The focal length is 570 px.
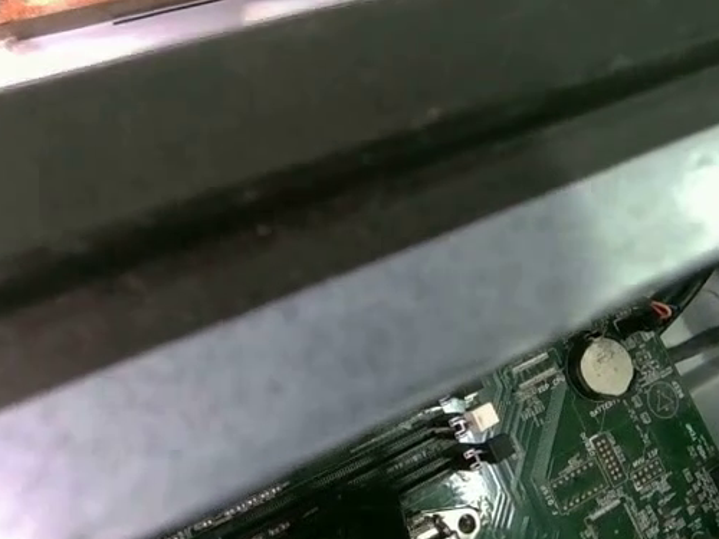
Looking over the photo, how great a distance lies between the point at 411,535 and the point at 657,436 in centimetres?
9.5

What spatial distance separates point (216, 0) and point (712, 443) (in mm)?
244

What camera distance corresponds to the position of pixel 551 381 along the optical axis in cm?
19.1

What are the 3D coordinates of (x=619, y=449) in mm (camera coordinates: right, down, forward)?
(86, 60, 191)

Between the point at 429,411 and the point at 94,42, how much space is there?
17.5 centimetres

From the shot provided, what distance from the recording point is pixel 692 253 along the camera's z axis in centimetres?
10.0

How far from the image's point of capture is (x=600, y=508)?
0.601ft

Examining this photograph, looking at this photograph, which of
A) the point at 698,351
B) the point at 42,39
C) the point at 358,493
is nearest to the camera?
the point at 358,493

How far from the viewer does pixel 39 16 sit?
7.64 inches

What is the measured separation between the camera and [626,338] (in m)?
0.202

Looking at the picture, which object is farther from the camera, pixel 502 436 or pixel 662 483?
pixel 662 483

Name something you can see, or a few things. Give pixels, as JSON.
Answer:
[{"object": "case wall", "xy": [311, 199]}]

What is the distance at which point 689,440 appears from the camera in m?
0.199

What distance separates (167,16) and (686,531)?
10.17 inches

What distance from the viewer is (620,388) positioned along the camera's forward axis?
19.0 cm

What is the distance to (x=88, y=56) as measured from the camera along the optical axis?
0.203 meters

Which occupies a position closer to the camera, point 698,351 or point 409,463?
point 409,463

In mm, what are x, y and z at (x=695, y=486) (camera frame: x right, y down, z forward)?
(114, 74, 194)
